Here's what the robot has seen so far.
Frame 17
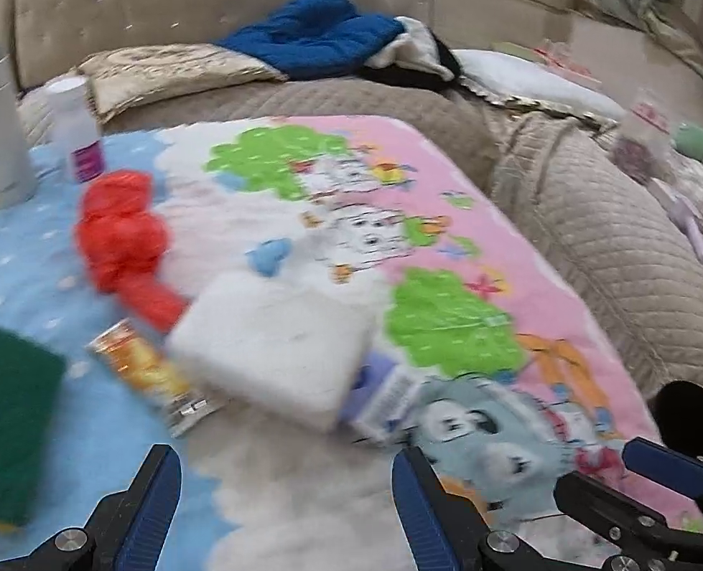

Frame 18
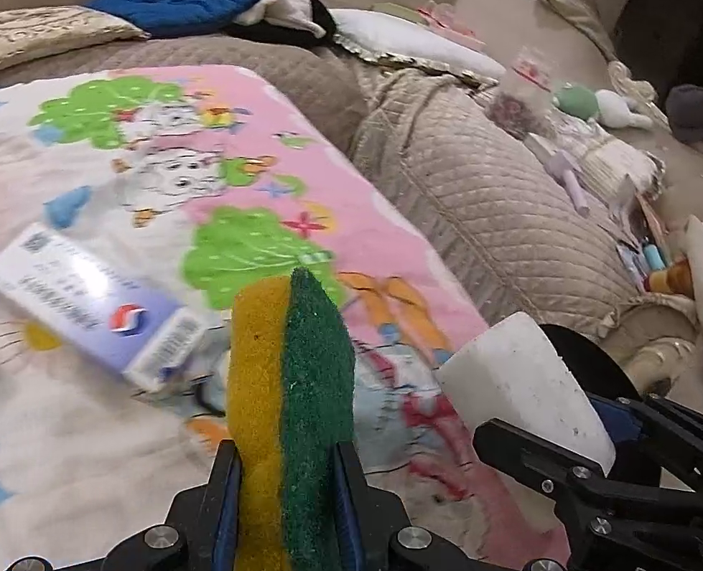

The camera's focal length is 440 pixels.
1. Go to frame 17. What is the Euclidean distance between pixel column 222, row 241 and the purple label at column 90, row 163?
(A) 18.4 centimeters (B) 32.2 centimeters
(A) 18.4 centimeters
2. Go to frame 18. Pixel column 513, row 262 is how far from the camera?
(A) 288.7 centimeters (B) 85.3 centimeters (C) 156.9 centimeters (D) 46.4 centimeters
(B) 85.3 centimeters
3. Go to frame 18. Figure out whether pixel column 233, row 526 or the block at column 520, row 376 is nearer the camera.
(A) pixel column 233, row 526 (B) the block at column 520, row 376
(A) pixel column 233, row 526
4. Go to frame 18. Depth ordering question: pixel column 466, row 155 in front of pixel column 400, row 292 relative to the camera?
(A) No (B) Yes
(A) No
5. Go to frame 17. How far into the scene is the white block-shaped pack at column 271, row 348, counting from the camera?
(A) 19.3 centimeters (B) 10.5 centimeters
(A) 19.3 centimeters
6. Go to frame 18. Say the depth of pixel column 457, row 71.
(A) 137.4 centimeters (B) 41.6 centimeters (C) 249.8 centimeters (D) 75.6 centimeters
(A) 137.4 centimeters
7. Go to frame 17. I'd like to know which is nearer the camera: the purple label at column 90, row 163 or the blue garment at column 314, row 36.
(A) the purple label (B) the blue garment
(A) the purple label
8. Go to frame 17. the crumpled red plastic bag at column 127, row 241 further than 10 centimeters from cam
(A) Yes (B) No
(A) Yes
